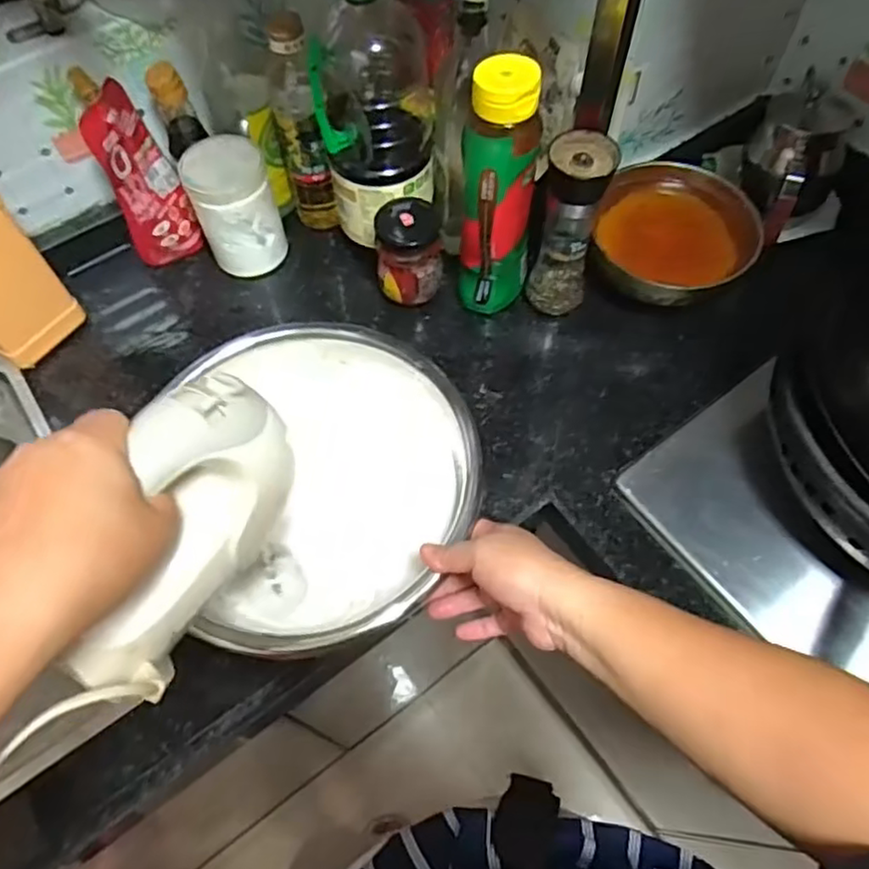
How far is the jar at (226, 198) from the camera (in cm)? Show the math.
Opposite edges: (207, 137), (268, 274)
Actual size ~ 15.9 cm
Size in pixels = sqrt((268 - 207)**2 + (274 - 137)**2) = 150 px
Focal length ~ 670 px
Depth = focal length * actual size / size in pixels = 670 * 15.9 / 150 = 71.0 cm
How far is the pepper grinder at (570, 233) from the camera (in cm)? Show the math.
Opposite edges: (591, 130), (541, 313)
Actual size ~ 18.4 cm
Size in pixels = sqrt((591 - 541)**2 + (313 - 130)**2) = 190 px
Depth = focal length * actual size / size in pixels = 670 * 18.4 / 190 = 64.9 cm
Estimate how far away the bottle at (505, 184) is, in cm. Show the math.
Opposite edges: (511, 52), (482, 314)
Actual size ~ 24.4 cm
Size in pixels = sqrt((511 - 482)**2 + (314 - 52)**2) = 264 px
Depth = focal length * actual size / size in pixels = 670 * 24.4 / 264 = 61.9 cm
